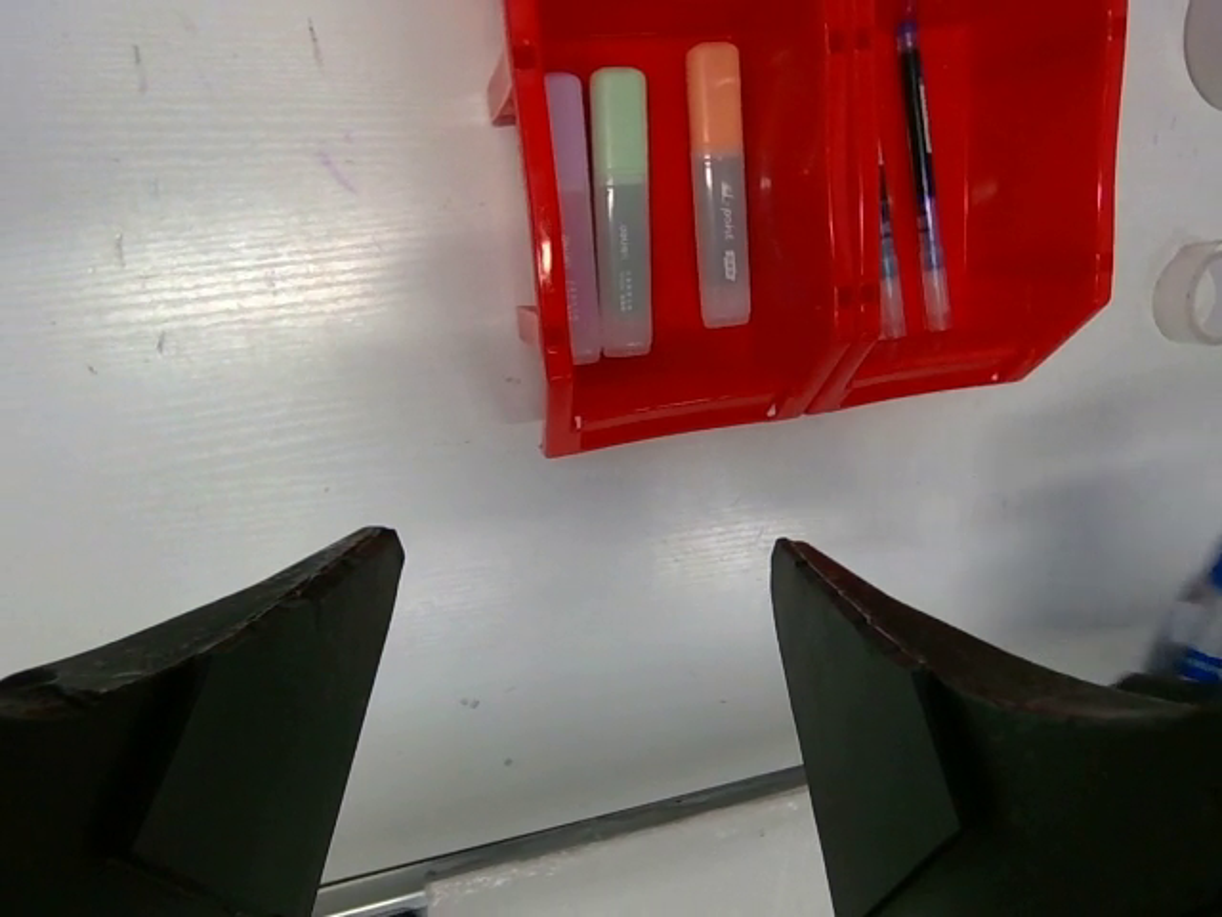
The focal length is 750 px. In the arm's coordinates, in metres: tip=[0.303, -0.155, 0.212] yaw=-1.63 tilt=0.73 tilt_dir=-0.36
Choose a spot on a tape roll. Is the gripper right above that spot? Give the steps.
Tape roll: pixel (1186, 306)
Going straight down, the gripper lands at: (483, 421)
Offset right in the image: about 0.376 m
Offset up in the image: about 0.057 m
Image right, in the arm's axes = (cos(yaw), sin(yaw)) = (cos(-1.63), sin(-1.63)) = (-0.059, -0.998)
Image up, in the arm's axes = (-sin(yaw), cos(yaw)) = (0.998, -0.059)
Move = offset right * image right + offset up * image up = 0.376 * (-0.059, -0.998) + 0.057 * (0.998, -0.059) = (0.035, -0.379) m
Goal = tip + move = (0.303, -0.155) + (0.035, -0.379) = (0.338, -0.534) m
Distance to move = sqrt(0.035^2 + (-0.379)^2) = 0.381 m
Lined up (within 0.02 m)? 0.381 >= 0.02, so no
